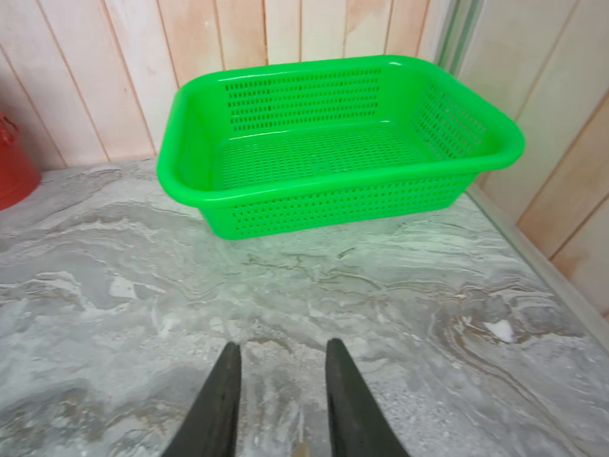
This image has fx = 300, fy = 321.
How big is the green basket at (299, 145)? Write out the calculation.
Actual size ≈ 36.7 cm
Edges: (157, 166), (504, 114)
Size in the image = √((504 − 157)² + (166 − 114)²) = 351 px
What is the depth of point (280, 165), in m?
0.427
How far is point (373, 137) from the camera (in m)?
0.466
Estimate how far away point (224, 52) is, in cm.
43.0
